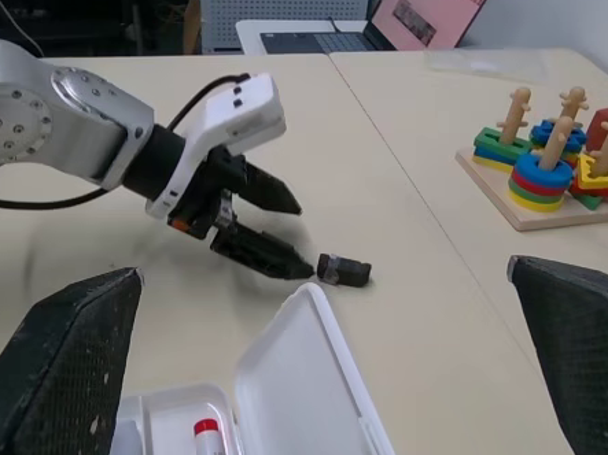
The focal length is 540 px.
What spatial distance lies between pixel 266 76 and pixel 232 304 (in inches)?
6.20

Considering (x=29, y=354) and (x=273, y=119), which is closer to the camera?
(x=29, y=354)

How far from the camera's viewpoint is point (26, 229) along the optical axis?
16.38 inches

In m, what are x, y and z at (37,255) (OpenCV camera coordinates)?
(-0.199, 0.021, 0.395)

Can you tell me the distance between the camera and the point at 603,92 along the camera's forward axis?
73.8 centimetres

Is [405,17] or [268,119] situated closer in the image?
[268,119]

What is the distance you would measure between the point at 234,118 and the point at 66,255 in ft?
0.595

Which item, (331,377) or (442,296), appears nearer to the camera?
(331,377)

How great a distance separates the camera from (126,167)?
32.8 centimetres

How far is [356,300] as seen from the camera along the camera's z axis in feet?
1.296

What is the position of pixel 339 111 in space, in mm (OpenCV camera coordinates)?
(41, -134, 629)

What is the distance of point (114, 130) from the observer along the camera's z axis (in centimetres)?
31.0

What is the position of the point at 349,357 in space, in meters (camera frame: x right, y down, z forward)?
(0.019, 0.056, 0.235)

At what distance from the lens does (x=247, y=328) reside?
1.192ft

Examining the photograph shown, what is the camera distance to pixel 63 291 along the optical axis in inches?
3.27

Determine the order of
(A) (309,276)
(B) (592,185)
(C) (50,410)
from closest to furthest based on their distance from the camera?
(C) (50,410) < (A) (309,276) < (B) (592,185)

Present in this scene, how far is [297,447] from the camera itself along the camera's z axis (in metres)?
0.254

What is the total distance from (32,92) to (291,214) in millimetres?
243

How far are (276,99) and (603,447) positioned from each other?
27.0cm

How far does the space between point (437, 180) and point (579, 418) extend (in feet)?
1.547

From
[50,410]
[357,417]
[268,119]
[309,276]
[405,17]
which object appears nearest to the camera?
[50,410]

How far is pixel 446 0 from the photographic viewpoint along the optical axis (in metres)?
1.088

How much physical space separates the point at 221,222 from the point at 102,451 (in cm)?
27.7
